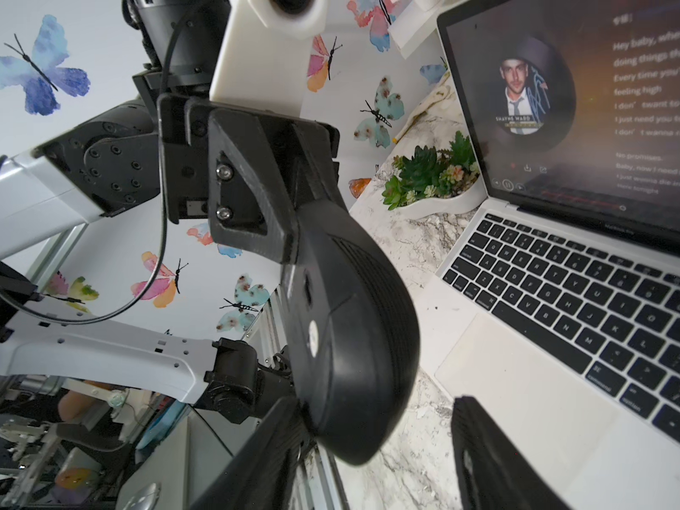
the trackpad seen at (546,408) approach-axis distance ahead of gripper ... 0.098 m.
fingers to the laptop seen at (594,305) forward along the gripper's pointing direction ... 0.142 m.
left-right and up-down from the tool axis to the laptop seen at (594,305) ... Right: 0.190 m; down: 0.060 m.
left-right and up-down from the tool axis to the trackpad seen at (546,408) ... Right: 0.142 m; down: 0.125 m.
